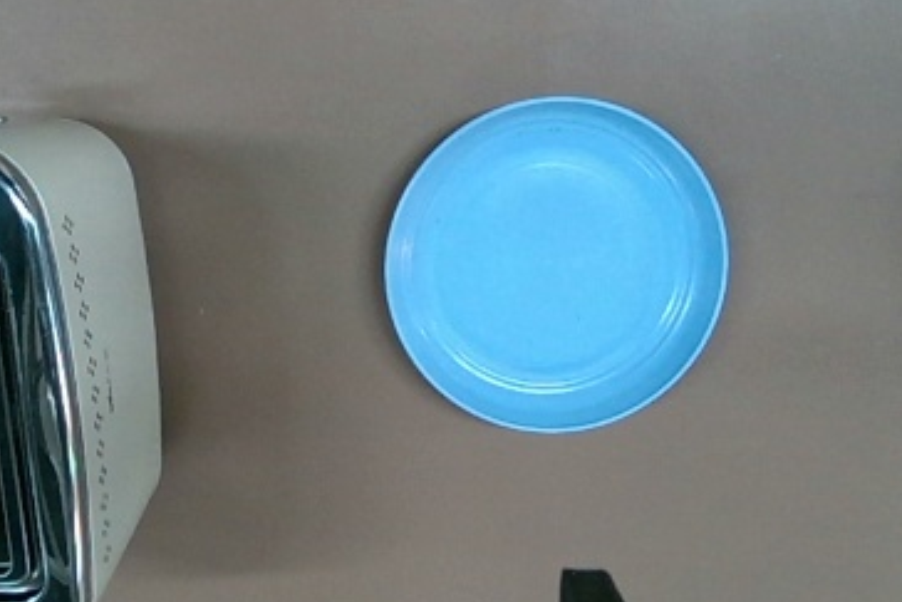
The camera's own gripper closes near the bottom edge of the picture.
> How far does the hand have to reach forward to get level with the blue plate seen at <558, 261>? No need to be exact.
Approx. 16 inches.
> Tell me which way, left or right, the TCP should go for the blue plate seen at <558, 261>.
Right for the blue plate seen at <558, 261>.
